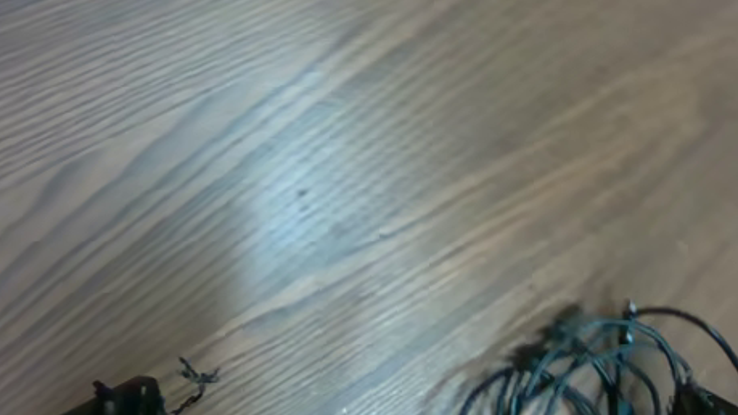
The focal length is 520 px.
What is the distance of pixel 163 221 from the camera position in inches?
12.08

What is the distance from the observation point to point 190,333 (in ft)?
1.004

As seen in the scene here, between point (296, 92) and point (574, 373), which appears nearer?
point (296, 92)

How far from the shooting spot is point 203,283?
0.309 m

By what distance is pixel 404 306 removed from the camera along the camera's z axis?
0.335 meters

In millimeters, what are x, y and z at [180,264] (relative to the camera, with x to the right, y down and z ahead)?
(-105, 33, 307)

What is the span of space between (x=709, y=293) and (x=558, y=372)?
0.153 m

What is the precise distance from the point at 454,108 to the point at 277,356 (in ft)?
0.639

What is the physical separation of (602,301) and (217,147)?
0.935ft

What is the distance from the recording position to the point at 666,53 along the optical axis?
0.397 m

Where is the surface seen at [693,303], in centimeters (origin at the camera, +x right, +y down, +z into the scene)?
(25.9, 7.6, 38.9)

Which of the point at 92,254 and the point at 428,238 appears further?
the point at 428,238

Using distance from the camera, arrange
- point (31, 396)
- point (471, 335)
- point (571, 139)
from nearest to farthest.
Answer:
point (31, 396)
point (471, 335)
point (571, 139)

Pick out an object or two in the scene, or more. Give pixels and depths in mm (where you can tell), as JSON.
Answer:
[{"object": "cables", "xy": [600, 406]}, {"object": "small dark squiggle", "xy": [195, 380], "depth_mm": 305}]

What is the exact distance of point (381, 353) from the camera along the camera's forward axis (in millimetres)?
330

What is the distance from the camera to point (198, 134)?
0.314 m

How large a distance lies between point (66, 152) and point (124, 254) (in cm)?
6.2

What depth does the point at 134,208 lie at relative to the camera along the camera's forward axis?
0.997ft
